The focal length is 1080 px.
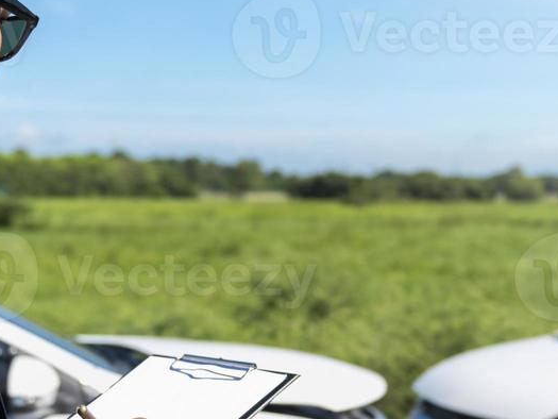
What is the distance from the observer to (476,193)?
73.3 ft

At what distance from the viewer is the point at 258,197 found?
19417 mm

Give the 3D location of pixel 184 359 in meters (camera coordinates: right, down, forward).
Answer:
(-0.14, 0.23, 1.64)

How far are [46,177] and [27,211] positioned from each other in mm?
797

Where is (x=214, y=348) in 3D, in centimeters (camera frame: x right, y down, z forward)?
(-30, 65, 503)

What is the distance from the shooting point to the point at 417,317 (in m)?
9.62

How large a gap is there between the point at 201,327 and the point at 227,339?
0.46 metres

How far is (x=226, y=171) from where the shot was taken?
18.8m

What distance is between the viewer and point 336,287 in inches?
379

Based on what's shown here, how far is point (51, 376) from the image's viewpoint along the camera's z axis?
11.8 feet

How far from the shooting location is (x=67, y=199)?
674 inches

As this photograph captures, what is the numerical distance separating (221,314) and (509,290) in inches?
224

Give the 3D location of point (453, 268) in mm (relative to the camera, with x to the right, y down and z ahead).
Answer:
(2832, 960, 17417)

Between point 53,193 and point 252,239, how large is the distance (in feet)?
10.5

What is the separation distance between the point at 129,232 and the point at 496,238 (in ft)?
24.3

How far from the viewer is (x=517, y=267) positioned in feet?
57.5

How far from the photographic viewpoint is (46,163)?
55.9 ft

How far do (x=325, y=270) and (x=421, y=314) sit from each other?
50.8 inches
